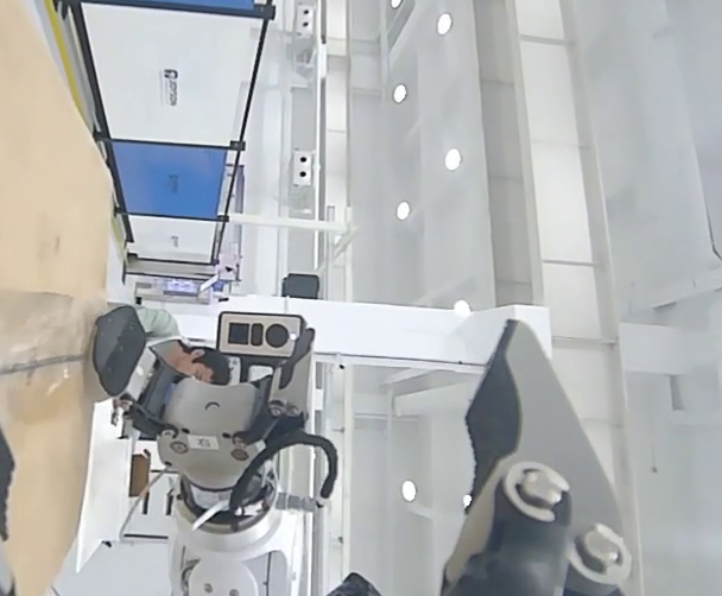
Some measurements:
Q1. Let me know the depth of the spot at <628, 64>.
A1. 5.03 m

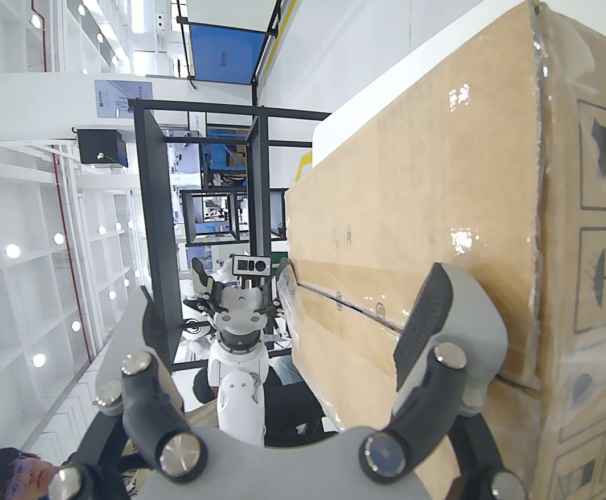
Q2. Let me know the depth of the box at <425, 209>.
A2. 0.12 m

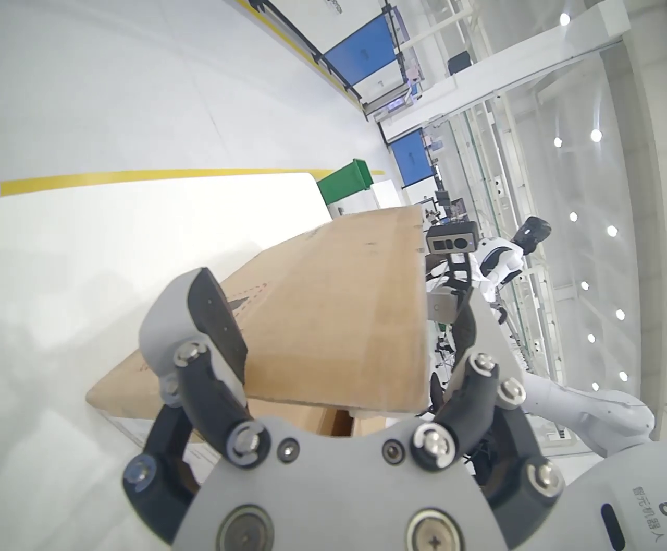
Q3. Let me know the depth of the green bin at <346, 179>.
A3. 1.98 m

